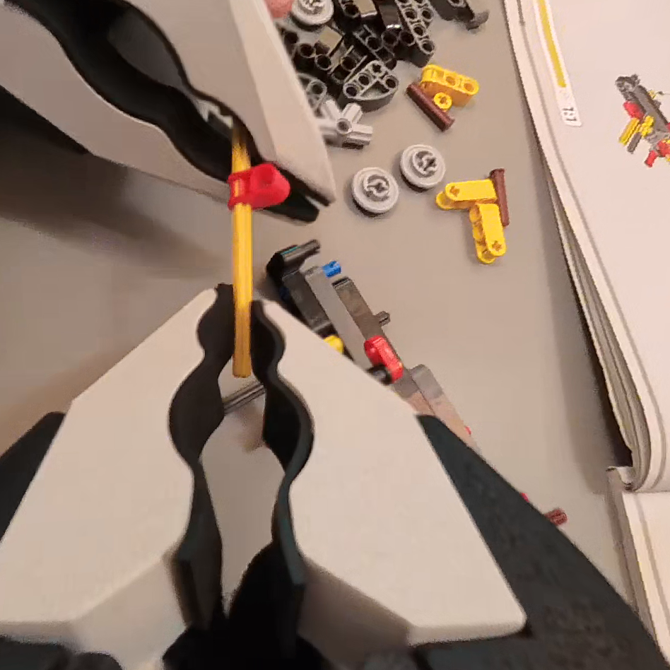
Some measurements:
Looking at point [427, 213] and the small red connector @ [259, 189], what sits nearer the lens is the small red connector @ [259, 189].
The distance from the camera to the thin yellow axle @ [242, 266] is 6 inches.
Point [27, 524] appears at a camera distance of 3 inches.
